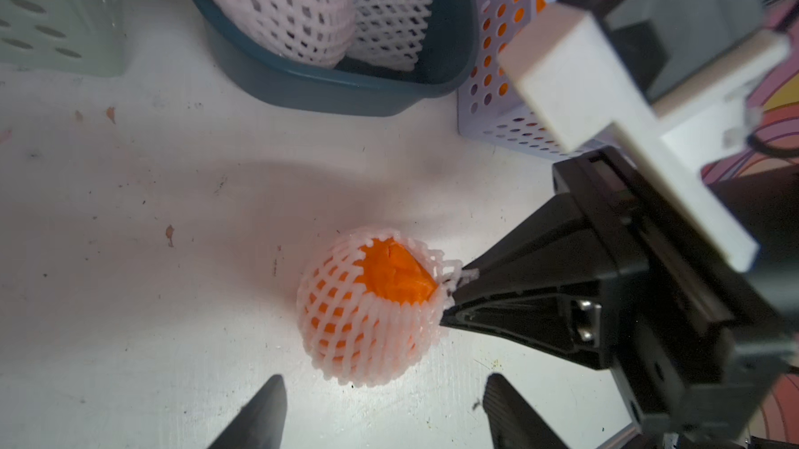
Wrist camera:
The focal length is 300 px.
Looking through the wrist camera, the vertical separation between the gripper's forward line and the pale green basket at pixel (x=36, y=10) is 4 in up.
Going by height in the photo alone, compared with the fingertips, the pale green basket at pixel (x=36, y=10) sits higher.
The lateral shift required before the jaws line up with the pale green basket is 5 in left.
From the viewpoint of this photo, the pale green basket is 4 in away.
